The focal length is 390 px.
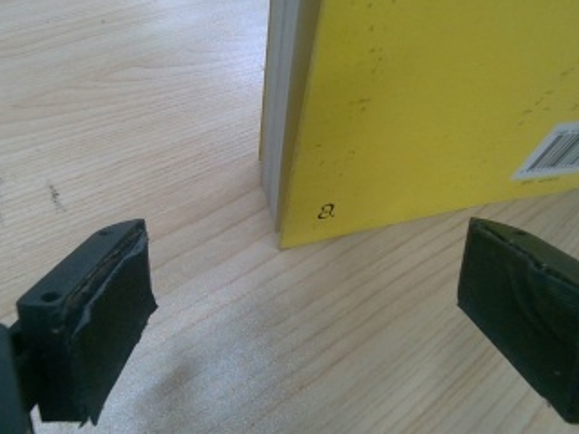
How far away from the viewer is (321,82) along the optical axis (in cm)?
9.4

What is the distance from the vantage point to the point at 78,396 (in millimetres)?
65

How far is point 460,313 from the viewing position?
0.484 ft

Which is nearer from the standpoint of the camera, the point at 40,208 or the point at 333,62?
the point at 333,62

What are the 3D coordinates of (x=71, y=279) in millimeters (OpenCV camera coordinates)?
(-39, 11, 67)

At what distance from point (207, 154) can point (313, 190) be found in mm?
69

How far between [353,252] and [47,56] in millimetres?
192

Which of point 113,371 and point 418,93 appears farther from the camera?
point 418,93

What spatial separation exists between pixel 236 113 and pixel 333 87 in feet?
0.345

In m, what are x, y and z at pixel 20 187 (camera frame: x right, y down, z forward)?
(-0.112, -0.012, 0.156)

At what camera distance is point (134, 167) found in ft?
0.550

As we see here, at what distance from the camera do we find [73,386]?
0.064m

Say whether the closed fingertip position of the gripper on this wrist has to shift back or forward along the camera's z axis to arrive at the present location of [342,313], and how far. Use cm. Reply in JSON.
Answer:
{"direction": "forward", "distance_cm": 2.8}

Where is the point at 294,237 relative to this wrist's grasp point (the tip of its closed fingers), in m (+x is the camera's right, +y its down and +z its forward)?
(0.000, 0.000, 0.035)

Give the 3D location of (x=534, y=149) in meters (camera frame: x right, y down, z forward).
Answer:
(0.090, -0.025, 0.150)

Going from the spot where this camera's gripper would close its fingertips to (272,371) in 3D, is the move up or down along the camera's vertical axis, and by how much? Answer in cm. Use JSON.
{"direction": "down", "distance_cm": 4.3}

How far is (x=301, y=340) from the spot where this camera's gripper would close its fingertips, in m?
0.040

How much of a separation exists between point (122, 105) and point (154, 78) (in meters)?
0.025

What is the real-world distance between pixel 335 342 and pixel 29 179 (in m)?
0.140

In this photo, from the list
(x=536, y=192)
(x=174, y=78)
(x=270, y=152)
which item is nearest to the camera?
(x=270, y=152)

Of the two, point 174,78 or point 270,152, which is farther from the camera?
point 174,78

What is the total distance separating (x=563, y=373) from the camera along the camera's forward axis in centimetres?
7.2

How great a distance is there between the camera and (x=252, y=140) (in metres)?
0.184

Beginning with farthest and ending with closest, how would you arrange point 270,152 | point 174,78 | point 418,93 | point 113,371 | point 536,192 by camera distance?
point 174,78, point 536,192, point 270,152, point 418,93, point 113,371

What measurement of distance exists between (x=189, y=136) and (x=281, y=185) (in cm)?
7.5

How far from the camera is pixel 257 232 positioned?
0.513 ft

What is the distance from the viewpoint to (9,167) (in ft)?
0.526
